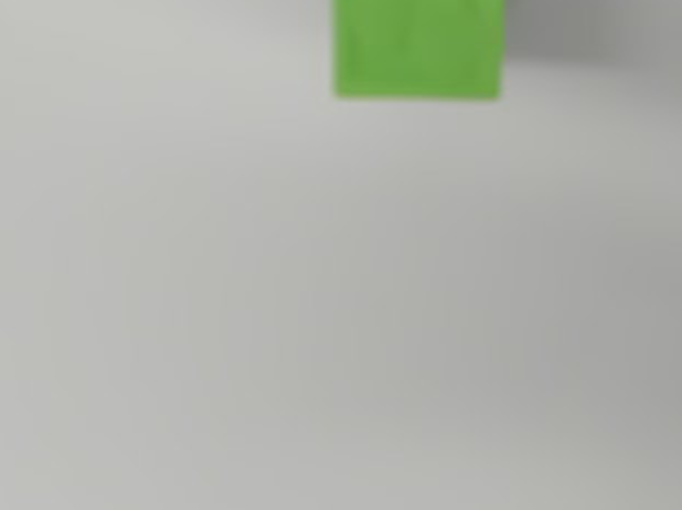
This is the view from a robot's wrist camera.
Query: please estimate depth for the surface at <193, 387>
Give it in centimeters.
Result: 52.1
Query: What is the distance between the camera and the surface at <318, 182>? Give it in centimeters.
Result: 48.0
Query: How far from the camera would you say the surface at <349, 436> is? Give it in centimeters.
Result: 52.4
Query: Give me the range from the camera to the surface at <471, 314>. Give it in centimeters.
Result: 49.7
